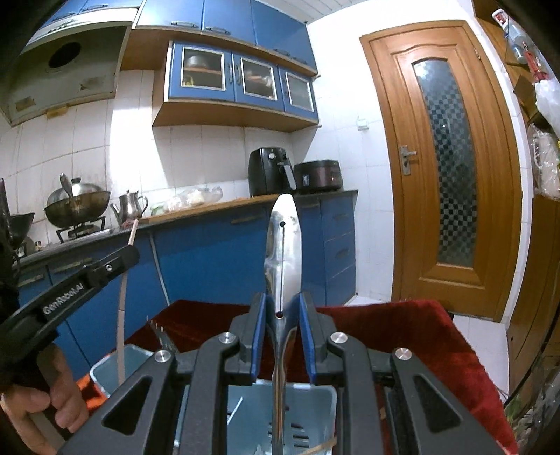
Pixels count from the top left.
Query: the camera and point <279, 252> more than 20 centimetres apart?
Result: No
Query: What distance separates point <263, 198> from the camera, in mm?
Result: 846 millimetres
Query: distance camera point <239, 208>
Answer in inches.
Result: 31.0 inches
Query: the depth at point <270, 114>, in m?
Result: 1.130 metres
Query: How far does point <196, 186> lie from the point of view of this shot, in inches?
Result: 44.9 inches
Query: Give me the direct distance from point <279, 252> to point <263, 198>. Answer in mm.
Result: 742 millimetres
